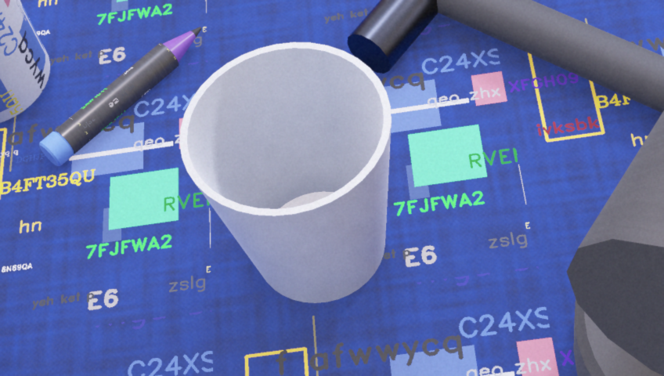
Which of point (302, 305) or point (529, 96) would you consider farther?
point (529, 96)

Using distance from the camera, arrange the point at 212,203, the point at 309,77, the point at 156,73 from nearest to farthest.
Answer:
the point at 212,203 → the point at 309,77 → the point at 156,73

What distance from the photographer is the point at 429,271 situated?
581 mm

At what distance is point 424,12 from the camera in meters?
0.643

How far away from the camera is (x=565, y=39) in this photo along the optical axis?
61.3cm

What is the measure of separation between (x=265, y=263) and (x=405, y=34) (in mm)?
155

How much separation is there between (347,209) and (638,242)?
0.137 metres

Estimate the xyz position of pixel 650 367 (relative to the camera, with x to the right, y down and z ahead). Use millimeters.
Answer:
(118, 67, 471)

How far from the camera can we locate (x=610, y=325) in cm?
46.3

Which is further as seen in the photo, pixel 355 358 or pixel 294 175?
pixel 294 175

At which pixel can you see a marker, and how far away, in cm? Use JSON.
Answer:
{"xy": [115, 99], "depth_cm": 64.7}

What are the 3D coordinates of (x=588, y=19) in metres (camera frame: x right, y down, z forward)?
(0.131, -0.086, 0.649)

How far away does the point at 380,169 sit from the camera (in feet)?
1.678

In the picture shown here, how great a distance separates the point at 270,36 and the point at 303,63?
0.131 meters

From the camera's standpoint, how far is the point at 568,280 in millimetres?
568

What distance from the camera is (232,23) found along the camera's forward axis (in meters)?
0.683

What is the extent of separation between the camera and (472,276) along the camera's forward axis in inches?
22.66

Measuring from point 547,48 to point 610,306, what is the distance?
20.1 cm
